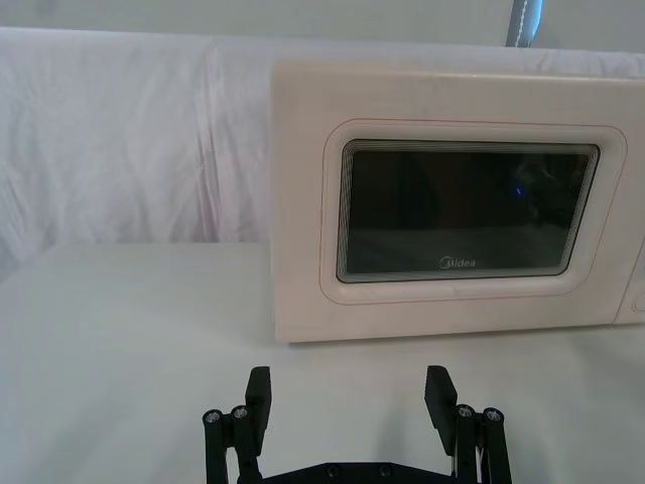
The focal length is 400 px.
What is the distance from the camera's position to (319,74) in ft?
0.902

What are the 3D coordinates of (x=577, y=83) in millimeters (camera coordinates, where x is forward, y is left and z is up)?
(310, -198, 125)

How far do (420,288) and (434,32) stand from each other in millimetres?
724

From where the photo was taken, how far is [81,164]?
0.629 meters

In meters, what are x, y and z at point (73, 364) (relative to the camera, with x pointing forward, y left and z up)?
(0.357, 0.228, -0.110)

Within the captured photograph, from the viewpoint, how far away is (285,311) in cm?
35.1

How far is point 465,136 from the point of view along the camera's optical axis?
1.026 feet

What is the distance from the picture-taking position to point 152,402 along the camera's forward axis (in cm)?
31.8

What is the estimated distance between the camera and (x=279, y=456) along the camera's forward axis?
0.903 feet

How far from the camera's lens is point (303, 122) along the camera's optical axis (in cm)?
28.7

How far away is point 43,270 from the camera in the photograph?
518 mm

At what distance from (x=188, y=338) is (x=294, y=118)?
245 millimetres

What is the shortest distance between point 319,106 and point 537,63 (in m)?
0.550

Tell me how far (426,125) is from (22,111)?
24.37 inches

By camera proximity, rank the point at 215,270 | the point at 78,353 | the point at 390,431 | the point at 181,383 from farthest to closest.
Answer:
the point at 215,270, the point at 78,353, the point at 181,383, the point at 390,431

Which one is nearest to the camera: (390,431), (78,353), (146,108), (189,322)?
(390,431)

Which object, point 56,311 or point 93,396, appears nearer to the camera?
point 93,396

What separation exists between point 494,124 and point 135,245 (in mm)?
527

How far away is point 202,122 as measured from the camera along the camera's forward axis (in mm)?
628

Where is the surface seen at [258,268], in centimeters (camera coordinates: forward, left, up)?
(54.5, 9.1, -3.6)

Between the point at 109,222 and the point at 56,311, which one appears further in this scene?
the point at 109,222

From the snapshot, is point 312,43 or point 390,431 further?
point 312,43

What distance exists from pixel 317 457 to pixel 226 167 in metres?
0.494
